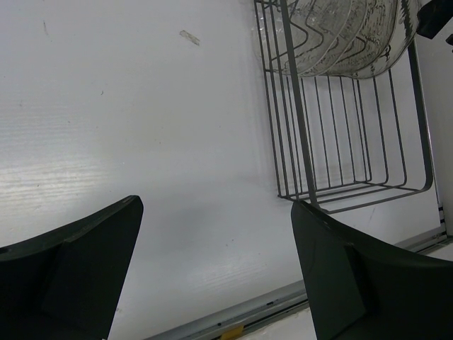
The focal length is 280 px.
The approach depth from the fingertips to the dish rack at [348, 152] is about 270 mm.
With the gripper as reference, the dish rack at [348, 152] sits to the right.
